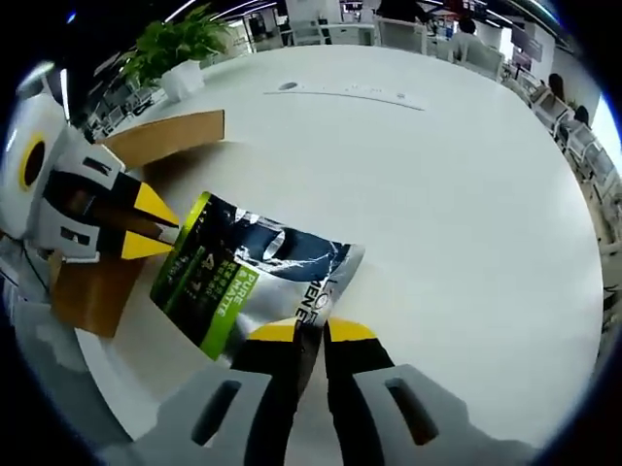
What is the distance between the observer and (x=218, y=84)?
0.46m

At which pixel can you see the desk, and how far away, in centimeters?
[438, 193], 16.1 centimeters

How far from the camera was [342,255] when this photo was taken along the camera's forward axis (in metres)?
0.14

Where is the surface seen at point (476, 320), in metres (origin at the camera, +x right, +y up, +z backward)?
(0.120, -0.067, -0.103)

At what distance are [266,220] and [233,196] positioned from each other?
0.175 feet

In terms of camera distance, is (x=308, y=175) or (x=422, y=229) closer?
(x=422, y=229)

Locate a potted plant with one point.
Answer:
(179, 44)

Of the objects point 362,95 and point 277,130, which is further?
point 362,95

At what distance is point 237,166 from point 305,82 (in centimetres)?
26.2

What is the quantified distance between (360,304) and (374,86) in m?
0.35

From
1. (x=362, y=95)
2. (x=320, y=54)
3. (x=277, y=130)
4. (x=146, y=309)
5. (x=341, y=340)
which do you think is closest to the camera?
(x=341, y=340)

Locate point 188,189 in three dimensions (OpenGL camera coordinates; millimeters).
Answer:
(-150, 48, -212)

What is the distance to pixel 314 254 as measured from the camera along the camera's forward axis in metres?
0.14

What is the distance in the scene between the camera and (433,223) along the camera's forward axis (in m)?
0.15

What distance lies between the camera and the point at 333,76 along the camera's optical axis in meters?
0.34

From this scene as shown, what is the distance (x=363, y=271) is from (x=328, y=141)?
0.15 m

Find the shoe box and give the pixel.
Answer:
[147, 146]

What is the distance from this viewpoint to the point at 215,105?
0.35 metres

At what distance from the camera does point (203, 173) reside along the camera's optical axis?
0.728ft

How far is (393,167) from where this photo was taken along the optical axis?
0.18 meters
